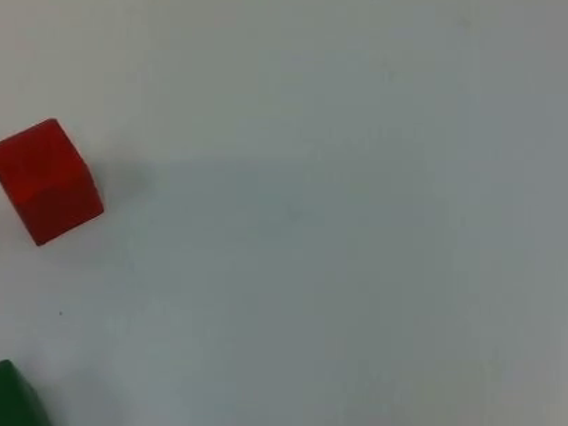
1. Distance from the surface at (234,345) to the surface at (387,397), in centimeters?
about 9.6cm
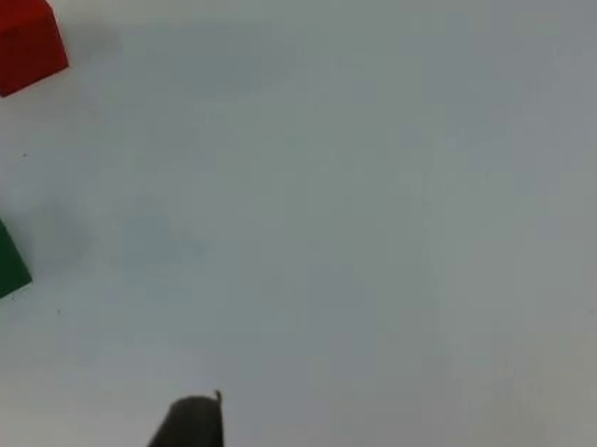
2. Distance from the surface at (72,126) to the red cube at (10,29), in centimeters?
about 6.7cm
